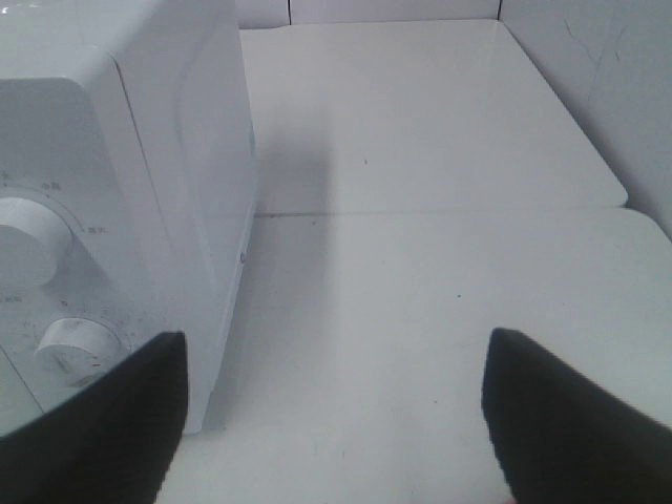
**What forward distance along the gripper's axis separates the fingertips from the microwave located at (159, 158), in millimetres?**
158 mm

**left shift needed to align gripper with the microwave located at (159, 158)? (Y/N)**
Y

